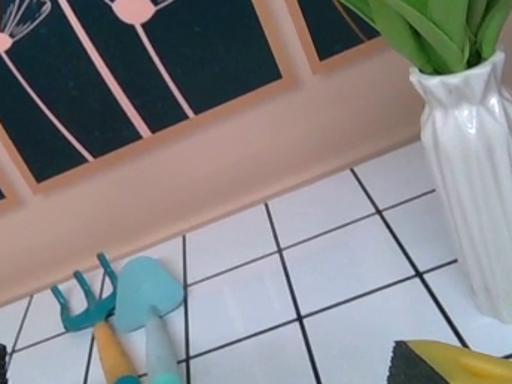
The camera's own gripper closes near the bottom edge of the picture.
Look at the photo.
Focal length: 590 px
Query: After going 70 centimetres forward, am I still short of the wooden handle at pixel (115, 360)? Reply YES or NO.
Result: NO
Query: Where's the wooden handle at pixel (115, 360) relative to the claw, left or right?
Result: left
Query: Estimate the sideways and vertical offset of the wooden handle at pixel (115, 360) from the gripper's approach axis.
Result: left 6.0 centimetres / down 30.1 centimetres
